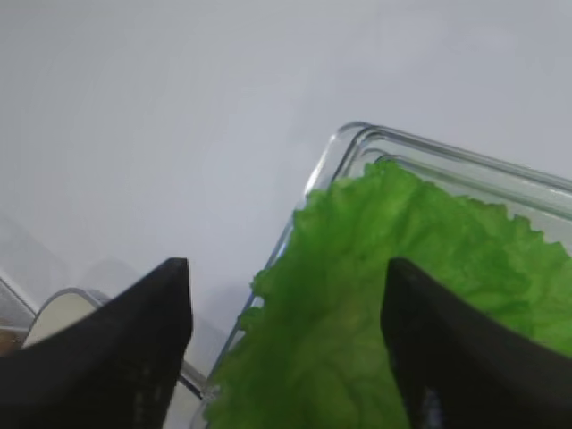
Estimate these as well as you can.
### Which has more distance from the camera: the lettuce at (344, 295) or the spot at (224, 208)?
The spot at (224, 208)

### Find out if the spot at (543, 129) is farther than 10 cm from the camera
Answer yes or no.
Yes

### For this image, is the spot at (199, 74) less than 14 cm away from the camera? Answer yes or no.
No

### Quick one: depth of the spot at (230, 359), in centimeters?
11.9 cm

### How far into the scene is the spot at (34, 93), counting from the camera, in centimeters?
39.7 cm

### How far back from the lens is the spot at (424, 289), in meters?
0.097 m

